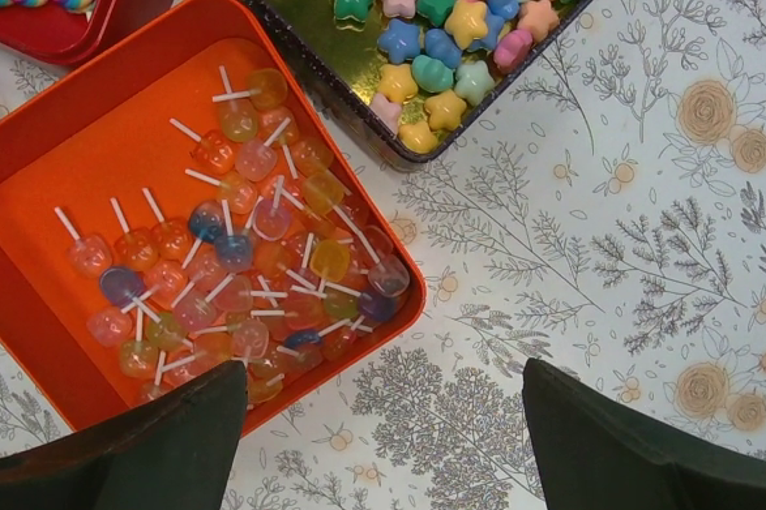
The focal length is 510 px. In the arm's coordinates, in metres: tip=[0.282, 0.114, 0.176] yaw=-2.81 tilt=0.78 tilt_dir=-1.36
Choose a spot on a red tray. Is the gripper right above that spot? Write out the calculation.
Red tray: pixel (47, 33)
Where the gripper would land: (357, 313)
Gap right in the picture ~ -0.165 m
Gap up in the picture ~ 0.152 m
Picture right, in the arm's axes = (cos(yaw), sin(yaw)) = (cos(-2.81), sin(-2.81)) = (-0.946, -0.326)
Picture up, in the arm's axes = (-sin(yaw), cos(yaw)) = (0.326, -0.946)
Move = gap right * picture right + gap up * picture up = -0.165 * (-0.946, -0.326) + 0.152 * (0.326, -0.946) = (0.206, -0.090) m
Goal = tip + move = (0.282, 0.114) + (0.206, -0.090) = (0.488, 0.024) m
Length of the move = sqrt(0.206**2 + (-0.090)**2) = 0.225 m
Lined up (within 0.02 m)? 0.225 >= 0.02, so no
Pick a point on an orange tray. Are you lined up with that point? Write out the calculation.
Orange tray: pixel (94, 140)
Where the gripper would land: (357, 313)
Gap right in the picture ~ -0.145 m
Gap up in the picture ~ 0.098 m
Picture right, in the arm's axes = (cos(yaw), sin(yaw)) = (cos(-2.81), sin(-2.81)) = (-0.946, -0.326)
Picture up, in the arm's axes = (-sin(yaw), cos(yaw)) = (0.326, -0.946)
Move = gap right * picture right + gap up * picture up = -0.145 * (-0.946, -0.326) + 0.098 * (0.326, -0.946) = (0.169, -0.045) m
Goal = tip + move = (0.282, 0.114) + (0.169, -0.045) = (0.451, 0.069) m
Length of the move = sqrt(0.169**2 + (-0.045)**2) = 0.175 m
Lined up (within 0.02 m)? 0.175 >= 0.02, so no
